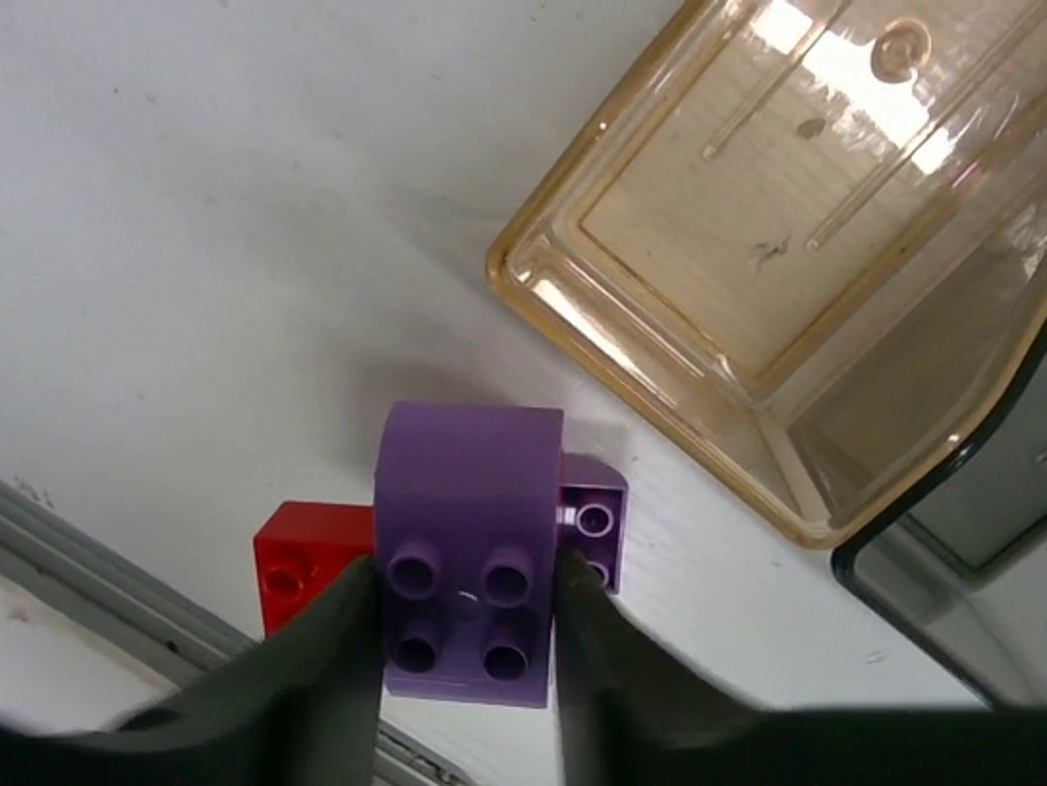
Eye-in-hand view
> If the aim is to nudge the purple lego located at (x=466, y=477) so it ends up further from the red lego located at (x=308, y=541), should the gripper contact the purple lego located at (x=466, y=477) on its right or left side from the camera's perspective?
left
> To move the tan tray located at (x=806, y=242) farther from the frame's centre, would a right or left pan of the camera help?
left
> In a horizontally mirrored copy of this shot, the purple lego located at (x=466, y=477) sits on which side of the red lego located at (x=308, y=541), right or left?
left
